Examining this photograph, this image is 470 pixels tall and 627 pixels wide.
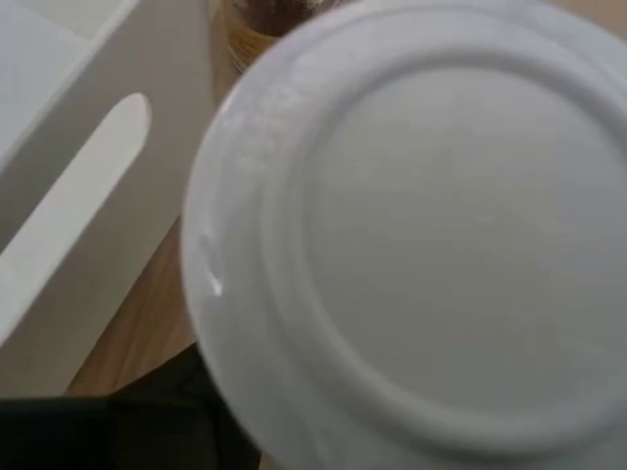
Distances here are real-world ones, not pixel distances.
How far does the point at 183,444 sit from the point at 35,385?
8.4cm

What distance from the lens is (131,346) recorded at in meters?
0.127

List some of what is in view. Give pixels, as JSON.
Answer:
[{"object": "cap", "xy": [457, 248]}]

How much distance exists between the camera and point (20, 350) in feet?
0.320

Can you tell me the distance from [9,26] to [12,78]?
0.020m

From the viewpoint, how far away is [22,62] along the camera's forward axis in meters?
0.147

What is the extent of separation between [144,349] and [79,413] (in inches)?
3.89

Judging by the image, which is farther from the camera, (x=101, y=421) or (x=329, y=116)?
(x=329, y=116)

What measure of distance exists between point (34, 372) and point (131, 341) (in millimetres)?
27

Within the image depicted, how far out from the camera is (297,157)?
58mm

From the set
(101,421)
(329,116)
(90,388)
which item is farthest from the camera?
(90,388)

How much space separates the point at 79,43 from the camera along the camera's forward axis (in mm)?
149

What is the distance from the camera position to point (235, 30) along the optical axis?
148 millimetres

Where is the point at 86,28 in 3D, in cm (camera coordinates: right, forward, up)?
(-7.9, 15.1, 7.3)

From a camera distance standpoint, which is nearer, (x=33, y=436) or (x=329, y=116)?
(x=33, y=436)

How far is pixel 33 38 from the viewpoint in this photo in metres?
0.149

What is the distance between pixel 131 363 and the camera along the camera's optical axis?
126 mm

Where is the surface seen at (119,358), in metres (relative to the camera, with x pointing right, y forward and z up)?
(-0.057, 0.126, -0.036)
